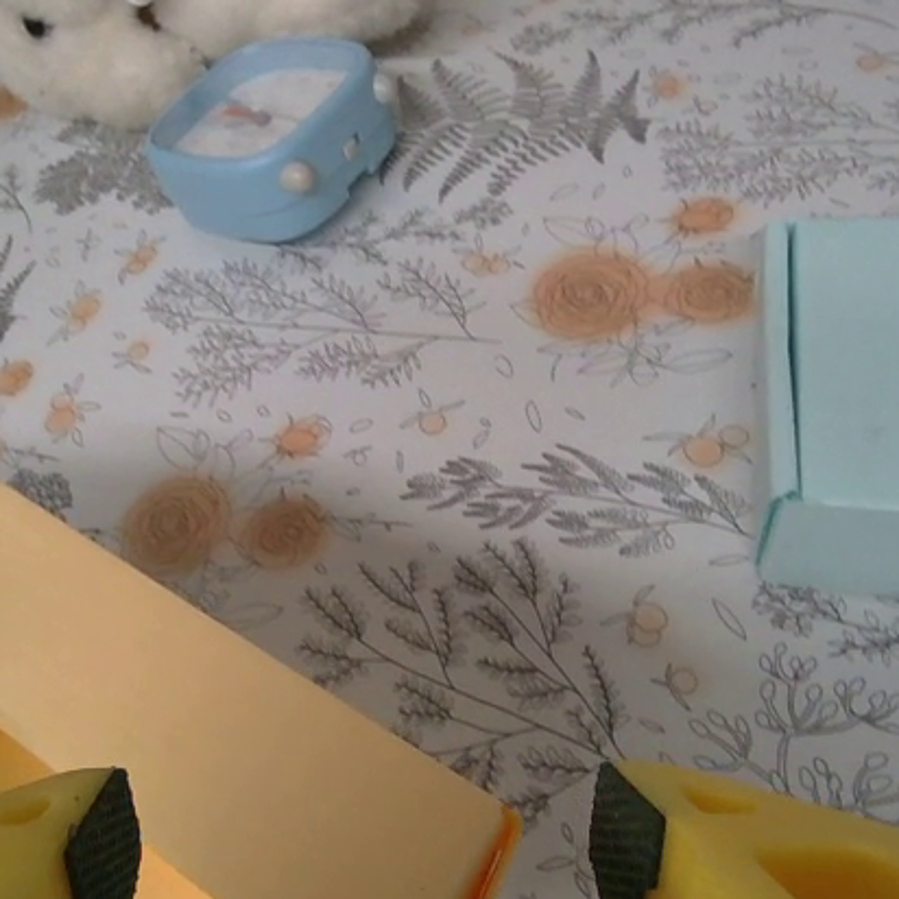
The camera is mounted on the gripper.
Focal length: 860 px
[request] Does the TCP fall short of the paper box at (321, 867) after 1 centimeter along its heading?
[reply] yes
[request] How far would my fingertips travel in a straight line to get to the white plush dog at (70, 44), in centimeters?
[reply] 41.2 centimeters
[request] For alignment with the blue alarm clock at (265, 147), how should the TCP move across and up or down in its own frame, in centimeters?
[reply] left 3.6 centimeters; up 4.8 centimeters
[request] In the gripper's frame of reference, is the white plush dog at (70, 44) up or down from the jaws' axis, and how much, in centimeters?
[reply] up 8.9 centimeters
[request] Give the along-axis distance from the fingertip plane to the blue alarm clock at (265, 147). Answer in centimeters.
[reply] 30.3 centimeters
